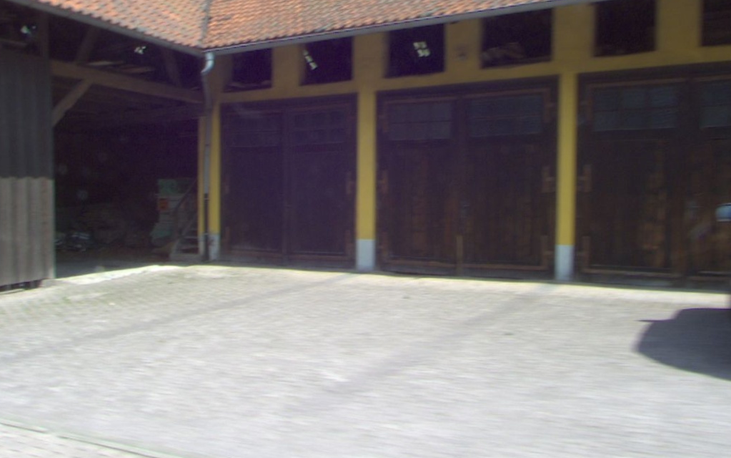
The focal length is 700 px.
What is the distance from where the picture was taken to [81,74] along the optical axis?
12.8 metres

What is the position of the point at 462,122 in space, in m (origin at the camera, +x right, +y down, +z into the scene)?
(1.78, -1.91, 13.24)

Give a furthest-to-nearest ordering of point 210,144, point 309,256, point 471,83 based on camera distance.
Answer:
point 210,144, point 309,256, point 471,83

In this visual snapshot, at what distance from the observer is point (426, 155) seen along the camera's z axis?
13.6 m

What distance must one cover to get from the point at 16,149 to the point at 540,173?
910 centimetres

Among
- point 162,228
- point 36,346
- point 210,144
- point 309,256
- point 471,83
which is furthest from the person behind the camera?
point 162,228

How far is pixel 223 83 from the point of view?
1585 centimetres

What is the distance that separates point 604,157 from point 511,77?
2127mm

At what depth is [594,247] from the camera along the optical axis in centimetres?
1225

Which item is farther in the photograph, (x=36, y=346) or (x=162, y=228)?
(x=162, y=228)

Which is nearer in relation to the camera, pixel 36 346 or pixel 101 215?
pixel 36 346

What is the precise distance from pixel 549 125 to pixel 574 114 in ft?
1.42

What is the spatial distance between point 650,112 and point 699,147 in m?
0.91

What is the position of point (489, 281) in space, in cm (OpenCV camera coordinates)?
(223, 91, 1290)

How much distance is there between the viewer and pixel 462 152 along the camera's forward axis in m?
13.2

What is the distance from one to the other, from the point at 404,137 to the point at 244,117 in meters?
3.91

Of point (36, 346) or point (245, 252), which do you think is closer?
point (36, 346)

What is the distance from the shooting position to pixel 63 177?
22.1m

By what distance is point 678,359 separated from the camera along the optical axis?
680 cm

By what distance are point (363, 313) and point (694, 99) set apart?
20.9 ft

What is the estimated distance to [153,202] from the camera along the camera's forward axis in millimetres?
24058

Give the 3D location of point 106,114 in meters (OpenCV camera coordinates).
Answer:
(-6.69, -2.82, 17.66)

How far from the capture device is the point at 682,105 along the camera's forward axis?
11.6m
